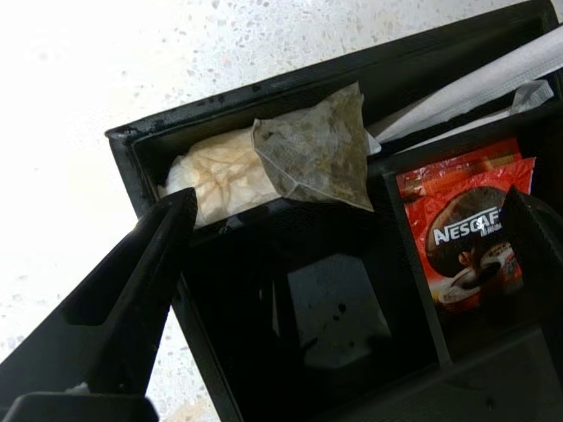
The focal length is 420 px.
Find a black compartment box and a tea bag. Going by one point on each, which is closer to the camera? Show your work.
Black compartment box: at (317, 338), depth ~ 20.4 cm
Tea bag: at (308, 141), depth ~ 12.9 cm
Comparison: 12.9 < 20.4
Closer to the camera: tea bag
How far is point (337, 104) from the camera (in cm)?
13.6
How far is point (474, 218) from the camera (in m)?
0.18
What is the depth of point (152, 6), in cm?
21.5
